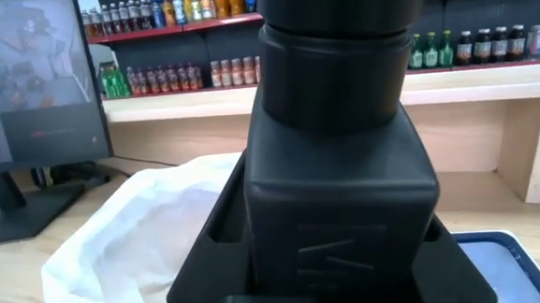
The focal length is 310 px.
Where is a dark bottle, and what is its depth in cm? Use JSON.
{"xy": [464, 42], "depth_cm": 162.8}
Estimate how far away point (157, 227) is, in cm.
38.7
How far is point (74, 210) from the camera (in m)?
0.602
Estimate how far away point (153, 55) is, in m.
2.104
